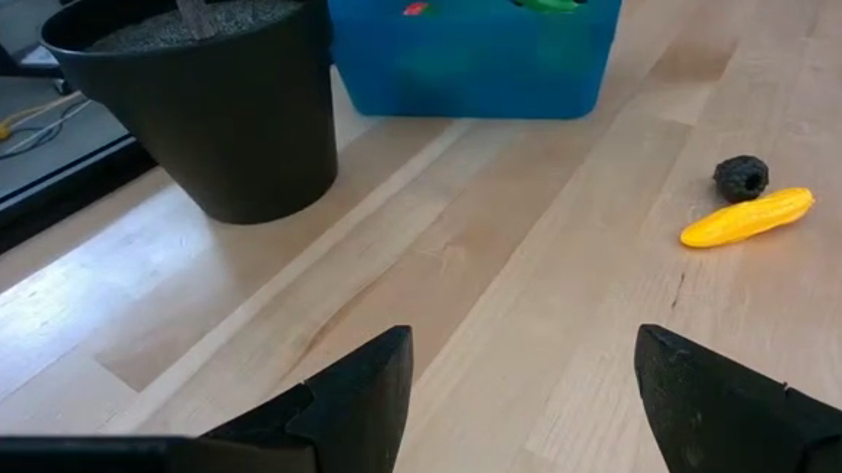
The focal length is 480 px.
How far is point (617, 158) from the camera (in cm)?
27.4
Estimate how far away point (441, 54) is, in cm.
28.5
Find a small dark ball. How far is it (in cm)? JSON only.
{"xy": [741, 173], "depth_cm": 22.9}
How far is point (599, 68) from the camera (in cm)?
28.3
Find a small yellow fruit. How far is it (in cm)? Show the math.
Pixel: (749, 218)
Opposite edges: (681, 241), (812, 197)
Size in pixels = √((812 − 681)² + (241 − 197)²) = 138 px
Actual size ≈ 6.4 cm
Depth = focal length × actual size ÷ size in pixels = 480 × 6.4 ÷ 138 = 22.3 cm
